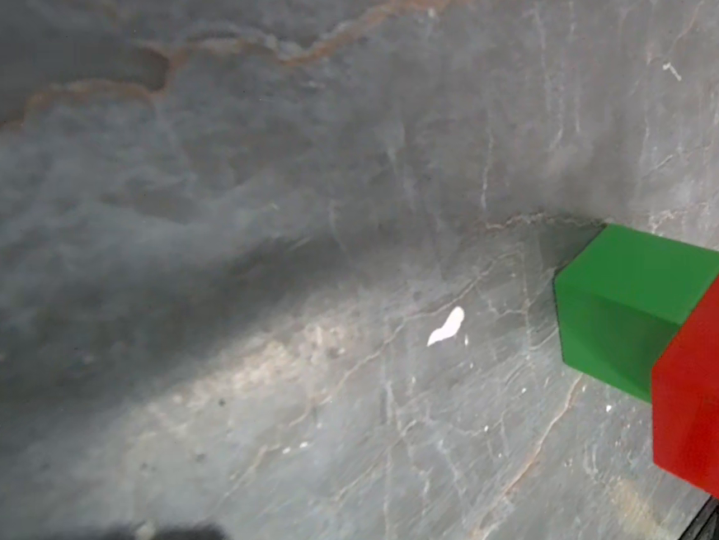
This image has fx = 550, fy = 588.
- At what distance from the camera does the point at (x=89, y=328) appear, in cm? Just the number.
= 8.4
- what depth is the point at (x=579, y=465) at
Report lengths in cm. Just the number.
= 18.7
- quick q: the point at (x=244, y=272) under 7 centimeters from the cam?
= no
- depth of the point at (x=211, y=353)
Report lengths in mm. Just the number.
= 95
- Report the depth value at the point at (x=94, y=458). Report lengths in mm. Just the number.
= 89
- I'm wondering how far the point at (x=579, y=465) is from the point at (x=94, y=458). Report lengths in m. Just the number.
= 0.155
